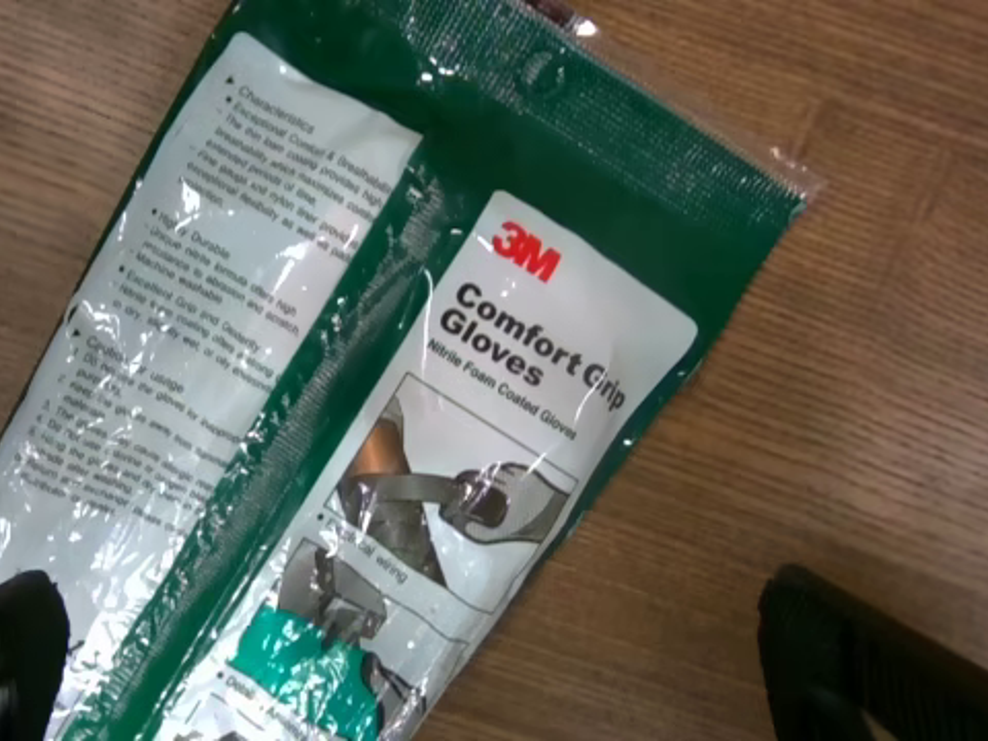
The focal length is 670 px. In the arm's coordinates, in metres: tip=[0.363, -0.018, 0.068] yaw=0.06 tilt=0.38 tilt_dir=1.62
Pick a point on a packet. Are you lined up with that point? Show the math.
Packet: pixel (433, 250)
Going straight down, the gripper lands at: (407, 495)
Gap right in the picture ~ 0.005 m
Gap up in the picture ~ 0.058 m
Picture right, in the arm's axes = (cos(yaw), sin(yaw)) = (cos(0.06), sin(0.06)) = (0.998, 0.060)
Picture up, in the arm's axes = (-sin(yaw), cos(yaw)) = (-0.060, 0.998)
Move = gap right * picture right + gap up * picture up = 0.005 * (0.998, 0.060) + 0.058 * (-0.060, 0.998) = (0.002, 0.058) m
Goal = tip + move = (0.363, -0.018) + (0.002, 0.058) = (0.365, 0.040) m
Length of the move = sqrt(0.002**2 + 0.058**2) = 0.058 m
Lined up (within 0.02 m)? 0.058 >= 0.02, so no
